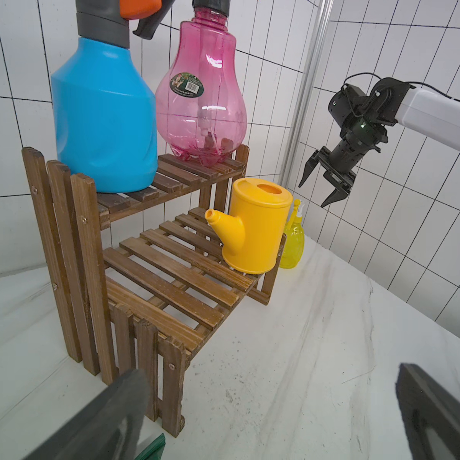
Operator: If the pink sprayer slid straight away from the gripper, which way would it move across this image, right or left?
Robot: left
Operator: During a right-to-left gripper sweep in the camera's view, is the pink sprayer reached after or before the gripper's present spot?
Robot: after
